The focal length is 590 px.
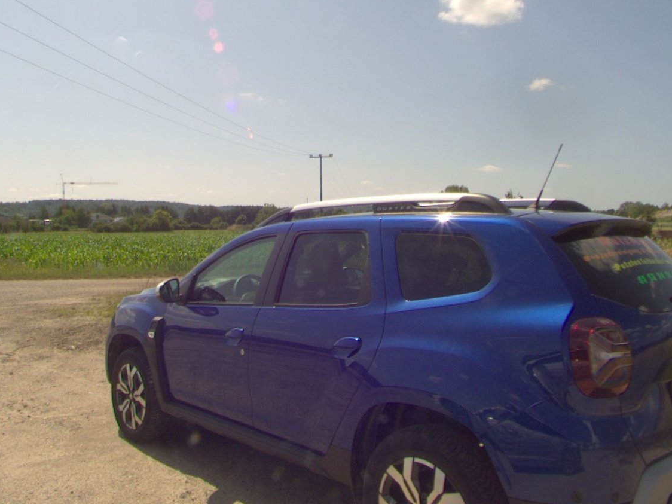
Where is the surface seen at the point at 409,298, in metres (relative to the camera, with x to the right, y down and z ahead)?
(0.34, 0.21, 2.81)

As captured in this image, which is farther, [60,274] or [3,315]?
[60,274]

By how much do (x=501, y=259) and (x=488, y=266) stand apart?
0.10 m

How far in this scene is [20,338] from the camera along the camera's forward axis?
26.2 ft

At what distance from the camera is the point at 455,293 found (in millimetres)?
2438

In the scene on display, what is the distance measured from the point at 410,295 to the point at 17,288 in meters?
14.0

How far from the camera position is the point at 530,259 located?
241 centimetres

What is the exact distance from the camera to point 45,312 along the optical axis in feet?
34.0

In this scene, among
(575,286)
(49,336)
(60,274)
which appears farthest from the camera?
(60,274)

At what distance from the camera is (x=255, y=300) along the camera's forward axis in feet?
13.2

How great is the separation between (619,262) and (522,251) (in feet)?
1.44

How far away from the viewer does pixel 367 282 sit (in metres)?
2.86

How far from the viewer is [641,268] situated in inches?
109

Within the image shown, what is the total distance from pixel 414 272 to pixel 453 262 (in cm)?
26

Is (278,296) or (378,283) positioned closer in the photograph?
(378,283)

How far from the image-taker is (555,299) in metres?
2.31

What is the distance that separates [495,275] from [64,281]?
51.0 ft

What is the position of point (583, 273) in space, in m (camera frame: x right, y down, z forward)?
(0.96, 0.08, 2.40)

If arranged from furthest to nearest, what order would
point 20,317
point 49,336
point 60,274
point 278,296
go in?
point 60,274 → point 20,317 → point 49,336 → point 278,296

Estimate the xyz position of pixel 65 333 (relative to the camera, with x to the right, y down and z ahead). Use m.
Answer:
(-4.00, 1.17, 8.40)

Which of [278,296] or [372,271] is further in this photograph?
[278,296]

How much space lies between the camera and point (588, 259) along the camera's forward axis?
2364 mm

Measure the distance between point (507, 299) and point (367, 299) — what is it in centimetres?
69
